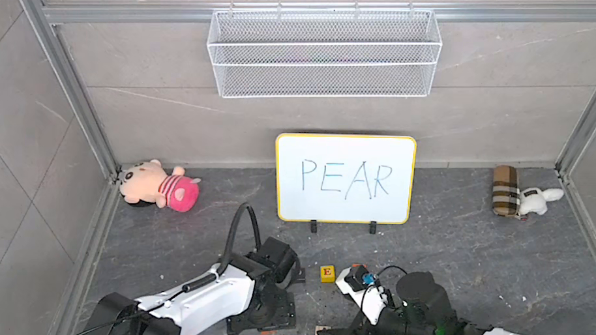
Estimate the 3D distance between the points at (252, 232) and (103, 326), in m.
0.393
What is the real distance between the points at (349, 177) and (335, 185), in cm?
3.6
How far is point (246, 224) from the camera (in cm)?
112.0
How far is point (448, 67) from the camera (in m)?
1.049
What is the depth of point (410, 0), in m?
0.934
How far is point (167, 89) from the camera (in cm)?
109.0
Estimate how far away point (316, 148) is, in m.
1.017
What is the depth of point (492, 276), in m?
1.030
